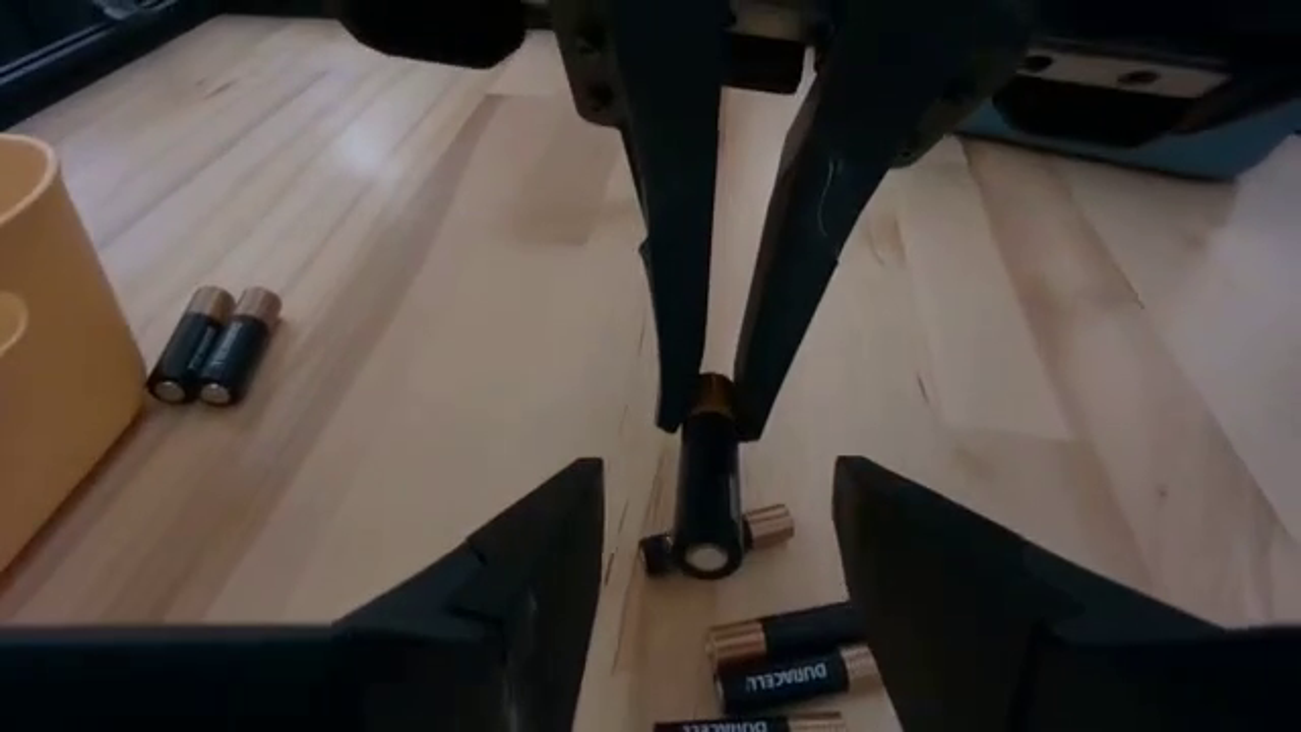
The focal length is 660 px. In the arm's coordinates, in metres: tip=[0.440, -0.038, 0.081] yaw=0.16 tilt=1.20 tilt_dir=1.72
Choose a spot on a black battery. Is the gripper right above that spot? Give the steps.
Black battery: pixel (704, 478)
Going straight down, the gripper lands at: (716, 486)
Offset right in the picture ≈ -0.002 m
Offset up in the picture ≈ -0.001 m
Picture right, in the arm's axes = (cos(yaw), sin(yaw)) = (cos(0.16), sin(0.16)) = (0.987, 0.159)
Picture up, in the arm's axes = (-sin(yaw), cos(yaw)) = (-0.159, 0.987)
Move = offset right × picture right + offset up × picture up = -0.002 × (0.987, 0.159) + (-0.001) × (-0.159, 0.987) = (-0.002, -0.001) m
Target = tip + move = (0.440, -0.038) + (-0.002, -0.001) = (0.438, -0.039) m
Length of the move = √((-0.002)² + (-0.001)²) = 0.002 m
Lined up (within 0.02 m)? 0.002 < 0.02, so yes
